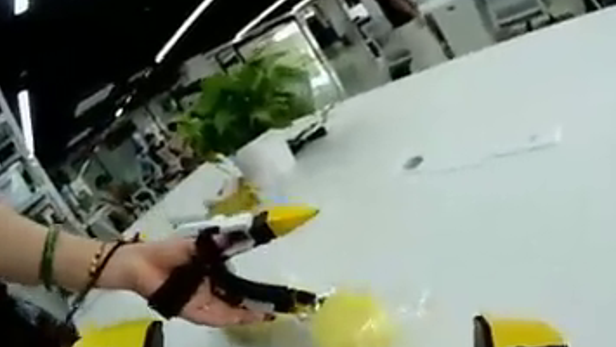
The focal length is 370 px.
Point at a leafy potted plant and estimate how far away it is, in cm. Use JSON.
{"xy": [252, 99], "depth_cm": 87.3}
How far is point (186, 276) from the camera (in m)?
0.344
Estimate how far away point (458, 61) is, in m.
1.003
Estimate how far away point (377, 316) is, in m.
0.305
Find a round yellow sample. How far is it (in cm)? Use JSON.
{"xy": [353, 328], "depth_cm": 30.4}
